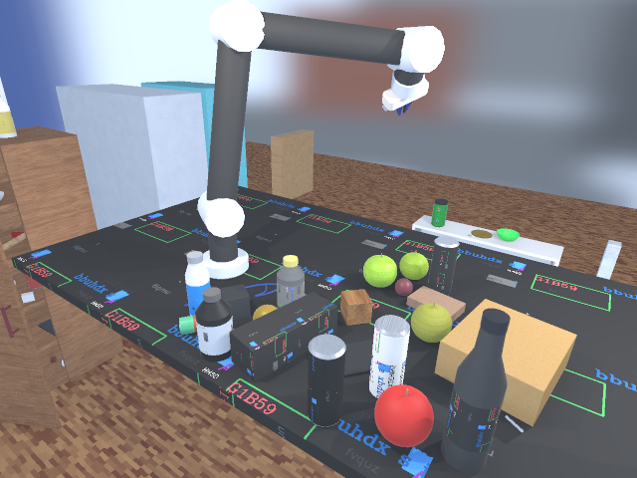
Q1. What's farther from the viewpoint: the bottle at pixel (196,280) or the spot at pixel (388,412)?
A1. The bottle at pixel (196,280).

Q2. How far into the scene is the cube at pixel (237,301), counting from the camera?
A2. Roughly 0.827m.

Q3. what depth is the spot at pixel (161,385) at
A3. Roughly 1.822m.

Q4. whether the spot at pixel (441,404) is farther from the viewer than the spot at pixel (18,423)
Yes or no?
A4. No.

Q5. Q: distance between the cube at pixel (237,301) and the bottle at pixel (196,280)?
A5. Roughly 0.092m.

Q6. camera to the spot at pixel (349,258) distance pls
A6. Roughly 1.110m.

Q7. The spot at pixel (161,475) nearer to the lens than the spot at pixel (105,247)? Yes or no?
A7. No.

